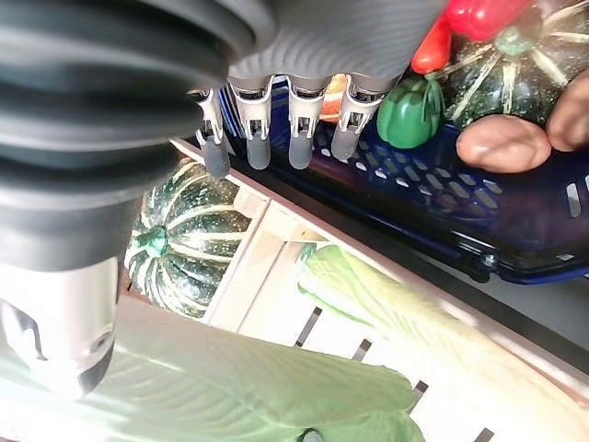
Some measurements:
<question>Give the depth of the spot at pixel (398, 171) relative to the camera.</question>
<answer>Estimated at 0.39m.</answer>
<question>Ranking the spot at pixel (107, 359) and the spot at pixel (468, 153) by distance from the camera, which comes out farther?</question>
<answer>I think the spot at pixel (468, 153).</answer>
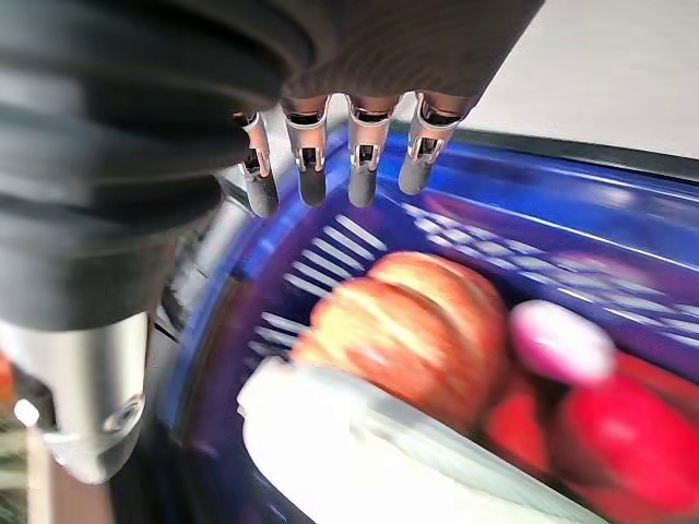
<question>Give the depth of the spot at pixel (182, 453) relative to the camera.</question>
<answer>Estimated at 0.25m.</answer>
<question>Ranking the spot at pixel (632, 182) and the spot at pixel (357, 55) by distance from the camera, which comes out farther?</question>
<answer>I think the spot at pixel (632, 182).</answer>
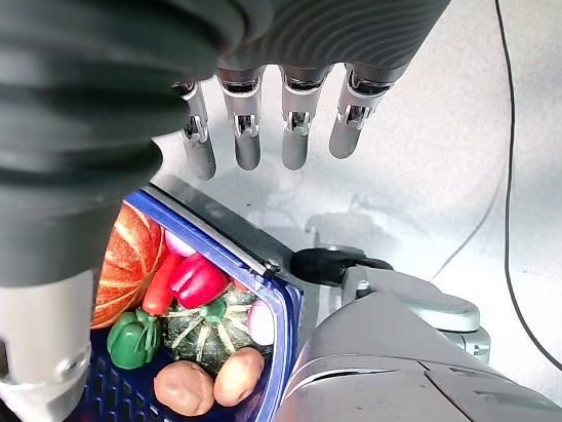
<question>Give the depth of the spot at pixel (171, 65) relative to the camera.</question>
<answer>Estimated at 0.05m.</answer>
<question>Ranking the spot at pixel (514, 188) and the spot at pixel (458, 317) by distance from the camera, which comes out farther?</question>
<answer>I think the spot at pixel (514, 188).</answer>
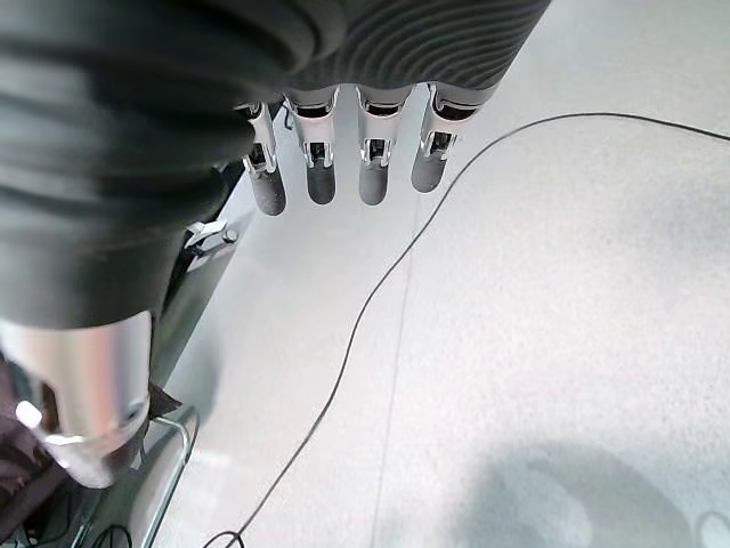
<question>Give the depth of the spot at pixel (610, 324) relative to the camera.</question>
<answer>Estimated at 0.46m.</answer>
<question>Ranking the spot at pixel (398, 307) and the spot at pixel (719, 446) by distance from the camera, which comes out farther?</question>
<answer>I think the spot at pixel (398, 307).</answer>
